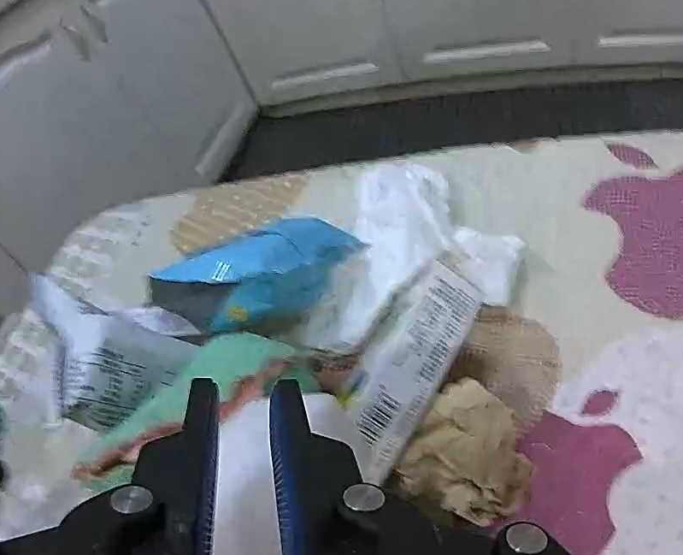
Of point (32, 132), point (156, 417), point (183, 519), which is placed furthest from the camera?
point (32, 132)

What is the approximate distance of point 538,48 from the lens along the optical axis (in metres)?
1.153

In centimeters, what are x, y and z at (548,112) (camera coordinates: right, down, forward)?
(51.2, -38.3, 116.3)

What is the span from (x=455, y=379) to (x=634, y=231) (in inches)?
5.47

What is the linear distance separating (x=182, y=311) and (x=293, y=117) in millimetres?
1323

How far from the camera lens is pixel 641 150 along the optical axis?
305 millimetres

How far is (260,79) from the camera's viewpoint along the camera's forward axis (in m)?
1.431

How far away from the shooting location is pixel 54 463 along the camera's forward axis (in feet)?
0.951

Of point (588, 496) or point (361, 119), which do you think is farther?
point (361, 119)

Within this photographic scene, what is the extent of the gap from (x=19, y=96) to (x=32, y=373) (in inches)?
24.88

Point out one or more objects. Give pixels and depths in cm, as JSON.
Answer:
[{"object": "barcoded carton", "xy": [417, 350], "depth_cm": 21.5}, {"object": "crumpled brown paper", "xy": [468, 452], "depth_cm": 18.7}, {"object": "white foam block", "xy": [246, 478], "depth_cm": 15.2}]

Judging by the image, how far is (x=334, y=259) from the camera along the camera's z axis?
0.884 feet

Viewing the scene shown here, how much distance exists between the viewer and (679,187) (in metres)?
0.279

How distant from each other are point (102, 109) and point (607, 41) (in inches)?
46.13

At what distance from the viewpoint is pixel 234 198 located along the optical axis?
417mm

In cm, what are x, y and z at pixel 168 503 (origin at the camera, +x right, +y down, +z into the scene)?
(-2.7, 3.8, 7.9)

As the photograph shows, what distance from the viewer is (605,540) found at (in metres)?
0.180

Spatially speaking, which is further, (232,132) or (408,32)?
(232,132)
